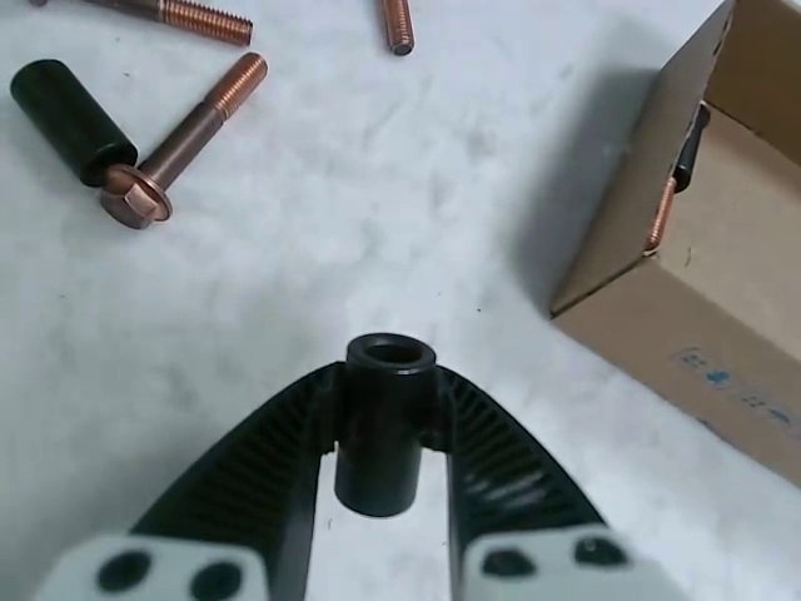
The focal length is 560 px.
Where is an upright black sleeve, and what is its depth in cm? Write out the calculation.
Location: (387, 427)
Endpoints: (388, 333), (388, 516)
Size in pixels = 516 - 333 = 183 px
Actual size ≈ 4.1 cm
Depth = focal length × actual size / size in pixels = 560 × 4.1 / 183 = 12.5 cm
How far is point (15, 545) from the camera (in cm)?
13.1
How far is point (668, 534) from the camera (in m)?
0.18
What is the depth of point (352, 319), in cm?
17.4
